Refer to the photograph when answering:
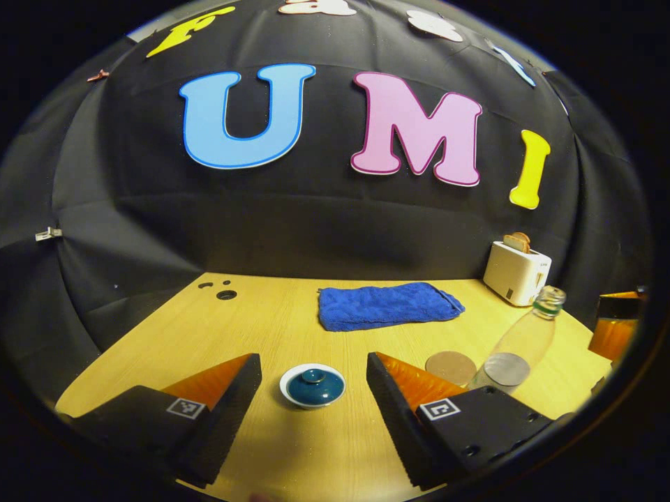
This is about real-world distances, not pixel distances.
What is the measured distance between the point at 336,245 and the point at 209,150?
0.43 metres

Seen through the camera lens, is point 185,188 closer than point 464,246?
Yes

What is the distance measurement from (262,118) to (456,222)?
1.945 feet

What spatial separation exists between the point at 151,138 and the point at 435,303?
89.6 cm

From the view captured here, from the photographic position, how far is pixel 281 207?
1.777 ft

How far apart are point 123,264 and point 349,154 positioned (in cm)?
76.7

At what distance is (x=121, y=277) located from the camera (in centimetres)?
47.6

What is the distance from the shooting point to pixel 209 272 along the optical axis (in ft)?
2.23

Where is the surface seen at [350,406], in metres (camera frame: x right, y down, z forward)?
(0.027, 0.236, 0.236)

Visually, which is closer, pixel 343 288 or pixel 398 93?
pixel 398 93

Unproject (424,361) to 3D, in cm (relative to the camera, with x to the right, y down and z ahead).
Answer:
(16.2, 21.7, 33.0)

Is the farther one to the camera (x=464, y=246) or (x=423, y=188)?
(x=464, y=246)

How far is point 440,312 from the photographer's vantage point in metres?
0.47

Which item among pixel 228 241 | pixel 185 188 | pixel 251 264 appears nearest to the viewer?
pixel 185 188

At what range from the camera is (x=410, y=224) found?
0.58 meters

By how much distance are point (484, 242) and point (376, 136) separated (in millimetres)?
493

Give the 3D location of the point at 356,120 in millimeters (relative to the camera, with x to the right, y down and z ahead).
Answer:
(59, -343, 441)

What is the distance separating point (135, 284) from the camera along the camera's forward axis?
1.710 feet

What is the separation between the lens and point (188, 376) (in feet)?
0.80

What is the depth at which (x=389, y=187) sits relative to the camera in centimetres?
52.6

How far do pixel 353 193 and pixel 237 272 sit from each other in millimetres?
434

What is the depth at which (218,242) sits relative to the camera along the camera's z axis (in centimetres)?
58.5

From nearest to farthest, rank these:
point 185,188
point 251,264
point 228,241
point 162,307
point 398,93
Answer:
point 398,93 < point 162,307 < point 185,188 < point 228,241 < point 251,264
